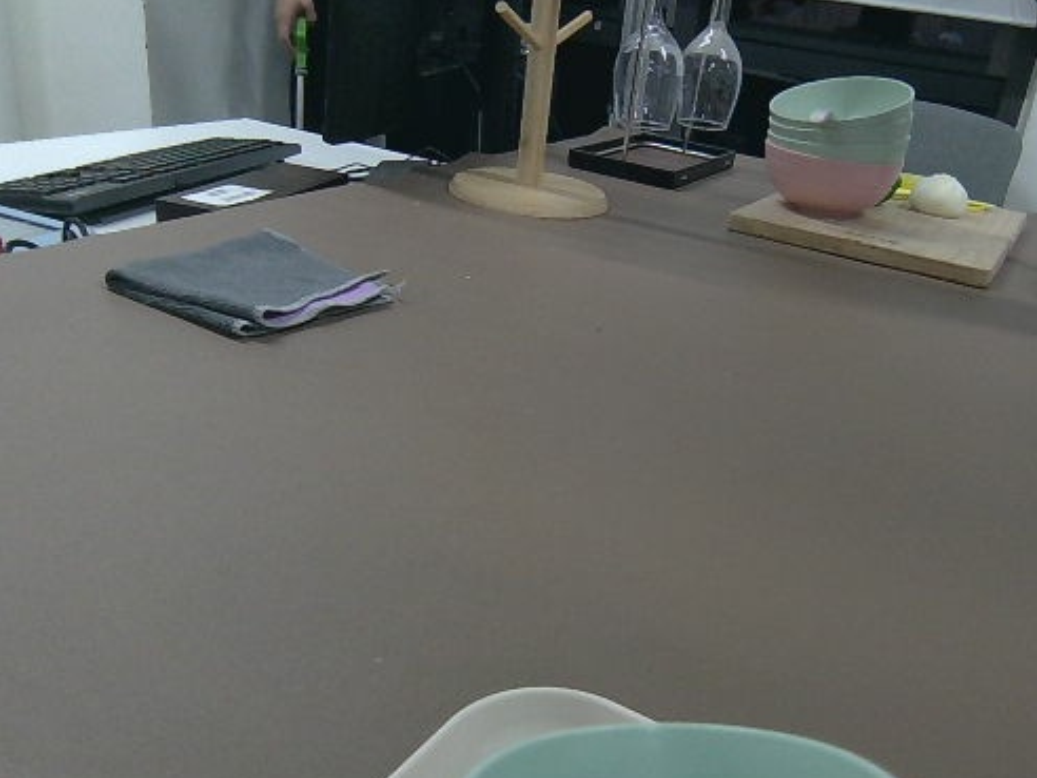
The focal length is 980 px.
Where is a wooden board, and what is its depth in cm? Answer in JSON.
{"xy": [964, 247], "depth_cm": 89.0}
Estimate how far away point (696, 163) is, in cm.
117.7
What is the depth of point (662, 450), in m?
0.47
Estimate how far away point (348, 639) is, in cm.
31.9
